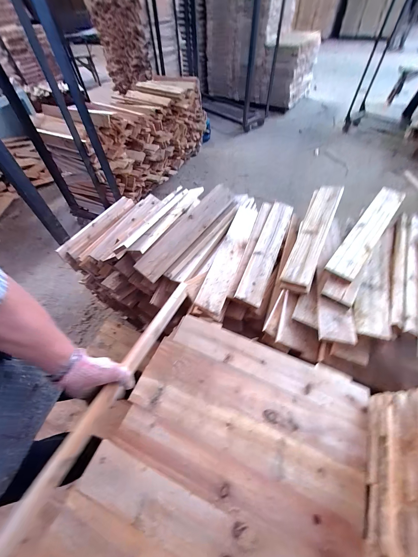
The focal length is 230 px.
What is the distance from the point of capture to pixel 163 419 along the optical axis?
49.8 centimetres

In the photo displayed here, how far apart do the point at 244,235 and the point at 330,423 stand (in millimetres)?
599

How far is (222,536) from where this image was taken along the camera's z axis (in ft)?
1.318

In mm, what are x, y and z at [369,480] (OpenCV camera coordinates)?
(307, 385, 439)

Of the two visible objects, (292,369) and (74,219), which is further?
(74,219)

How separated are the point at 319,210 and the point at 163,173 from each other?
73.66 inches

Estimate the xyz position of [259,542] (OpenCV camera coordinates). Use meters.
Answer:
(0.088, 0.455, 0.397)

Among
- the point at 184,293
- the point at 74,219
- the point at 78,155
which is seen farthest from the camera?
the point at 74,219

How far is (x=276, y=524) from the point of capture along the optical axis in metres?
0.410

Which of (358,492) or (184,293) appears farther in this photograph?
(184,293)

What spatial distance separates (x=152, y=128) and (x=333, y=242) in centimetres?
185.6

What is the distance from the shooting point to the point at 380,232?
0.771m

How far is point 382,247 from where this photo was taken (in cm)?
74.9

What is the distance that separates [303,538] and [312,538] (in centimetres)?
1.5

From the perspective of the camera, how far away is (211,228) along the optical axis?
908mm

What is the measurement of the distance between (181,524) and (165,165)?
240.1 centimetres

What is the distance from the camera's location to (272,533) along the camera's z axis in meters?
0.403

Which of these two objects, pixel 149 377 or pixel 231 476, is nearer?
pixel 231 476

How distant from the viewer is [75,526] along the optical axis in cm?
40.6

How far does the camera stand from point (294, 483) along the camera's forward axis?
0.441 meters

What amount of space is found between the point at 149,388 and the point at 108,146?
1.744m

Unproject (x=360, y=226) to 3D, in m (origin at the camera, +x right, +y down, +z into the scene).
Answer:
(0.514, -0.178, 0.782)

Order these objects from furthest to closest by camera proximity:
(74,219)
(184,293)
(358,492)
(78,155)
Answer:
(74,219) → (78,155) → (184,293) → (358,492)
